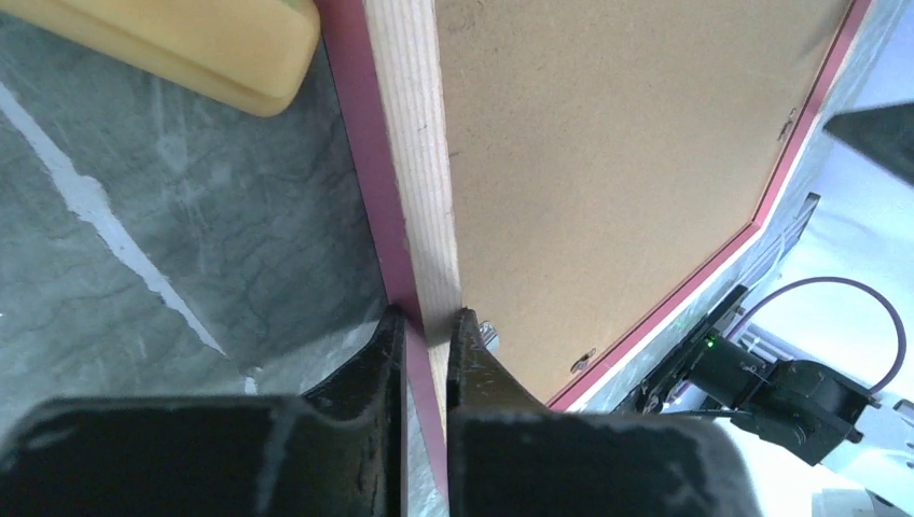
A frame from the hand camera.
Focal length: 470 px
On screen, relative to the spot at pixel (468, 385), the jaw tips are higher.
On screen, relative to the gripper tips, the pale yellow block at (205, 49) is higher.
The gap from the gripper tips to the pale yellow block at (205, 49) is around 9.9 centimetres.
